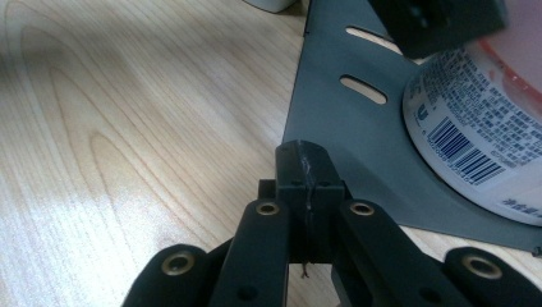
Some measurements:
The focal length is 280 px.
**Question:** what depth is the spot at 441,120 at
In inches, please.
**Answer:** roughly 4.2 in

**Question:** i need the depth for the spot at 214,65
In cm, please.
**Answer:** roughly 14.4 cm

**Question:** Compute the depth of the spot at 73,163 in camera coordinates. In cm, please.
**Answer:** roughly 11.4 cm

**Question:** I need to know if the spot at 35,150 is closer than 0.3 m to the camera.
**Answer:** yep

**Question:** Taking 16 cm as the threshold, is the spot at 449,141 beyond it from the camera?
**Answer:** nope

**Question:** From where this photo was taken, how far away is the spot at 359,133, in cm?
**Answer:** roughly 12.6 cm

